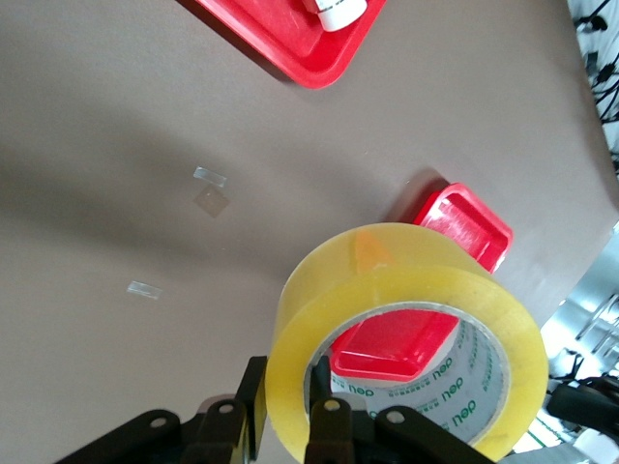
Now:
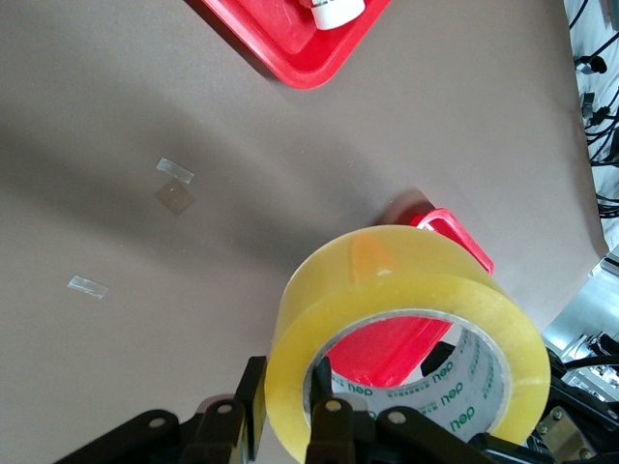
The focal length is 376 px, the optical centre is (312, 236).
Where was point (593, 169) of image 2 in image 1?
[604, 127]
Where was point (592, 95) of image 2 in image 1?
[595, 54]
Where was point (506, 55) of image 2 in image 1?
[504, 28]
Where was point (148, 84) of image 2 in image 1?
[180, 102]
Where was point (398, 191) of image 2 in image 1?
[414, 172]
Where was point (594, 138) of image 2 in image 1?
[602, 96]
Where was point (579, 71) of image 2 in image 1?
[580, 32]
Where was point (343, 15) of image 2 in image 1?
[348, 16]
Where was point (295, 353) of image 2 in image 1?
moved
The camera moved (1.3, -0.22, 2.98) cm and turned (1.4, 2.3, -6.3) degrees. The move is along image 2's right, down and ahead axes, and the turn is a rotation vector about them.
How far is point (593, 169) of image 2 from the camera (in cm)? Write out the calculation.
In image 1: (604, 127)
Lens distortion: small
Without the rotation = (604, 127) rotated by (-1.4, -2.3, 6.3) degrees = (588, 171)
Parallax in x = 588 - 593 = -5 px, too small to triangulate
Estimated depth: about 70.2 cm
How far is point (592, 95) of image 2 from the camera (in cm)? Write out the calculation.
In image 1: (595, 54)
Lens distortion: small
Without the rotation = (595, 54) rotated by (-1.4, -2.3, 6.3) degrees = (586, 100)
Parallax in x = 586 - 592 = -6 px, too small to triangulate
Estimated depth: about 58.6 cm
